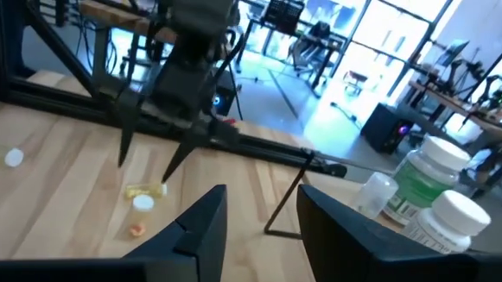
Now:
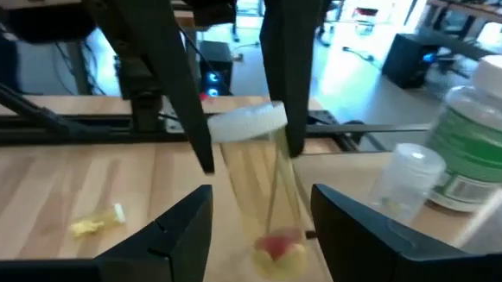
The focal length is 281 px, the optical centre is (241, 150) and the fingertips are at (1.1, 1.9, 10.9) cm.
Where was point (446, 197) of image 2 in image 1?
[397, 213]
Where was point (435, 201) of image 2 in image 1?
[389, 215]
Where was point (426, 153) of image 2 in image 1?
[391, 182]
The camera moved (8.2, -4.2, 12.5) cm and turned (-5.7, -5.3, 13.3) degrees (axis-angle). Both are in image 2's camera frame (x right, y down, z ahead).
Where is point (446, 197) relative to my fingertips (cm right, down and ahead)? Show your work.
In image 1: (397, 213)
Lens distortion: small
With the camera's turn undone = (397, 213) rotated by (5.7, 5.3, -13.3) degrees = (439, 145)
Shift in y = 145 - 197 = -52 px
Pixels from centre = 145 - 150 = -5 px
Depth = (focal length * move down - pixels from centre * move ahead) / shift = (281 * (-4.2) - (-5) * 12.5) / (-52) = (-1180.2 - (-62.5)) / (-52) = -1117.7 / (-52) = 21.5 cm
Right of the camera: about 15.9 cm
Down from the camera: about 3.6 cm
Offset = (right, down, depth) - fingertips = (15.9, 3.6, 21.5) - (1.1, 1.9, 10.9) = (14.8, 1.7, 10.6) cm
If I closed now, would that point be between the fingertips? no
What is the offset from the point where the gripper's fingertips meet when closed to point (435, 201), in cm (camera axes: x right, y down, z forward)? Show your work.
In image 1: (389, 215)
Lens distortion: small
With the camera's turn undone = (389, 215) rotated by (5.7, 5.3, -13.3) degrees = (430, 149)
Shift in y = 149 - 201 = -52 px
Pixels from centre = 149 - 150 = -1 px
Depth = (focal length * move down - pixels from centre * move ahead) / shift = (281 * (-4.2) - (-1) * 12.5) / (-52) = (-1180.2 - (-12.5)) / (-52) = -1167.7 / (-52) = 22.5 cm
Right of the camera: about 15.7 cm
Down from the camera: about 4.1 cm
Offset = (right, down, depth) - fingertips = (15.7, 4.1, 22.5) - (1.1, 1.9, 10.9) = (14.6, 2.2, 11.6) cm
If I closed now, would that point be between the fingertips? no
